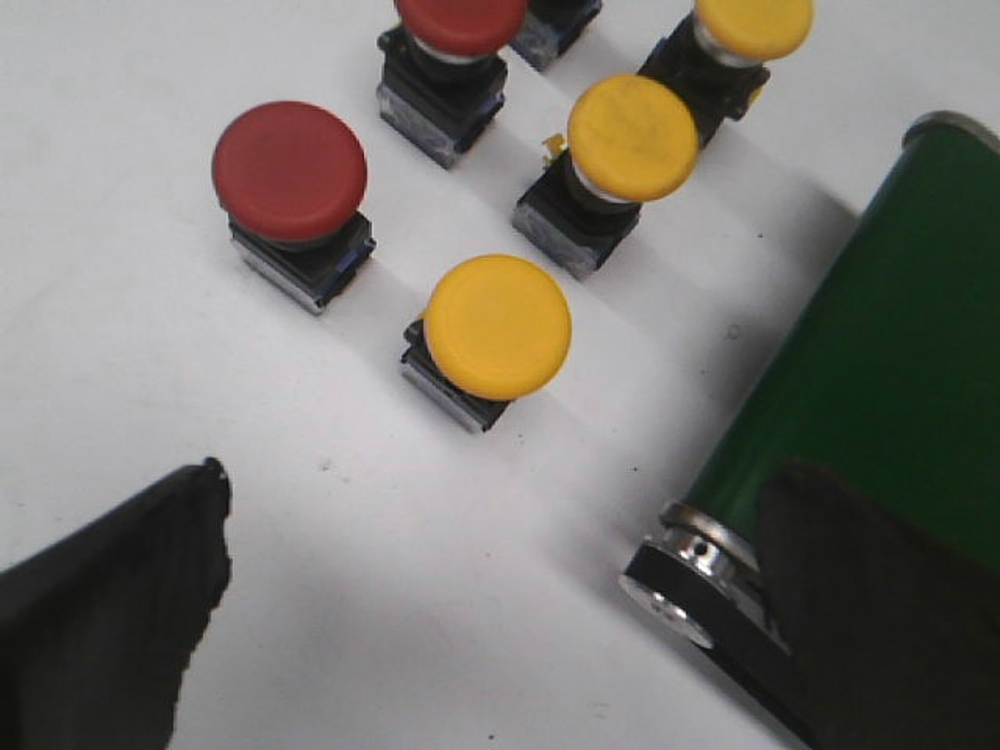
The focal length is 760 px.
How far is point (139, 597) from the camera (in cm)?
8.1
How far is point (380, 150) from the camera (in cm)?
27.9
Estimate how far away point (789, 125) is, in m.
0.314
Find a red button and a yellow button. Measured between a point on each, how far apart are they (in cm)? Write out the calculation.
Red button: pixel (289, 171), depth ≈ 19.4 cm
Yellow button: pixel (497, 327), depth ≈ 19.5 cm
Difference across the image ≈ 6.6 cm
Depth difference = 19.5 - 19.4 = 0.1 cm
Distance = √(difference across the image² + depth difference²) = √(6.6² + 0.1²) = 6.6 cm
